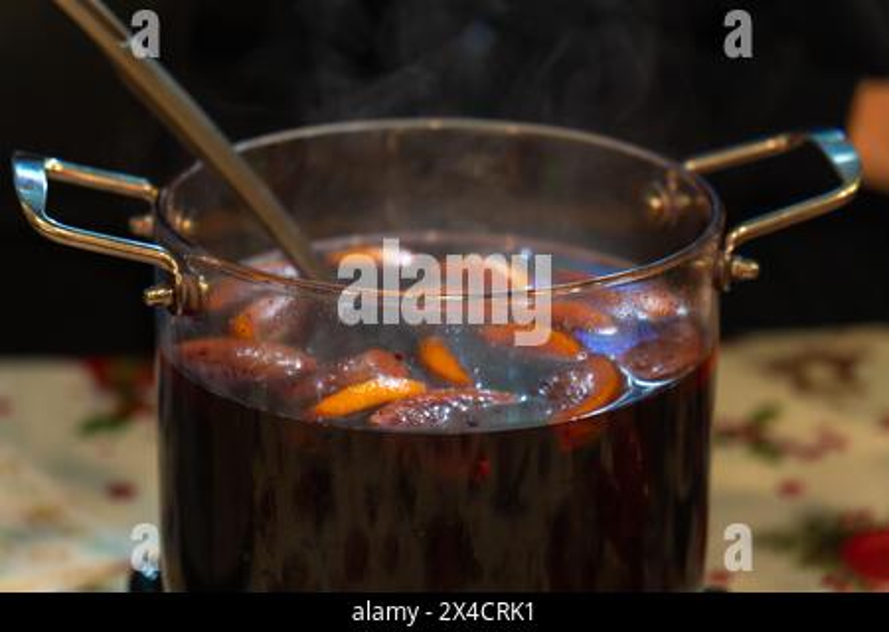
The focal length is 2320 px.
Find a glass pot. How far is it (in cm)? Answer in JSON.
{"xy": [429, 392], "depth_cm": 90.3}
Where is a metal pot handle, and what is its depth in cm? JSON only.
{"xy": [85, 239], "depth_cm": 91.1}
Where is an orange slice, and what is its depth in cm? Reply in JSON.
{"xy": [366, 395], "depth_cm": 90.3}
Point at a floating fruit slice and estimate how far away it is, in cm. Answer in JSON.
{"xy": [441, 409], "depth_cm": 89.6}
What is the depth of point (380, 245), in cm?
108.1
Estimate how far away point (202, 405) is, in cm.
93.1
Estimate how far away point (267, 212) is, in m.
0.99
